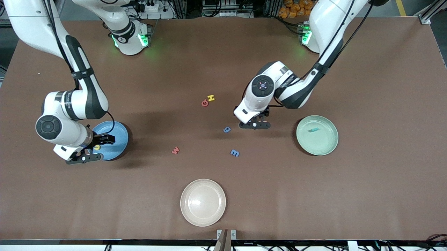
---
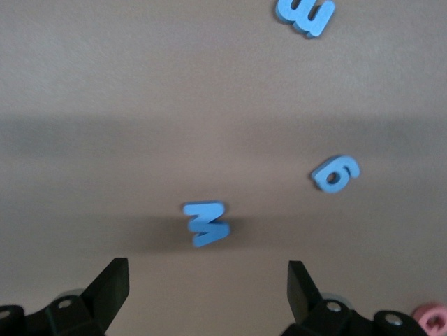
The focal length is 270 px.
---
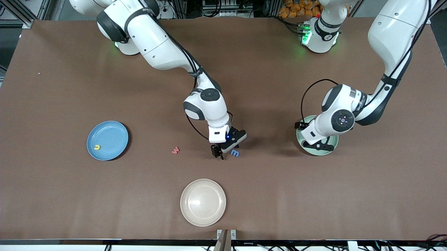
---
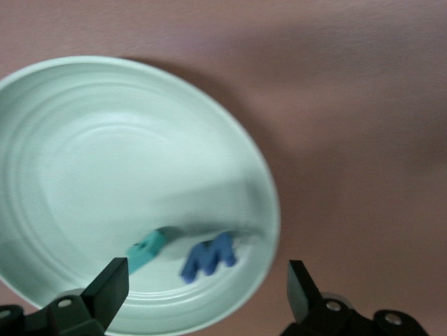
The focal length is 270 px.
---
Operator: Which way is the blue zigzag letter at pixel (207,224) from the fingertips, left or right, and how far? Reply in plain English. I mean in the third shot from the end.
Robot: 0.2 inches left, roughly.
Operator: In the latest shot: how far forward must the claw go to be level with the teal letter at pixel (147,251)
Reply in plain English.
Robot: 0.6 inches or so.
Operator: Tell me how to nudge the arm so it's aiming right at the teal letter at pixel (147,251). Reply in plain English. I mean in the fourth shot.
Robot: Shift it 1.6 inches left and 0.3 inches up.
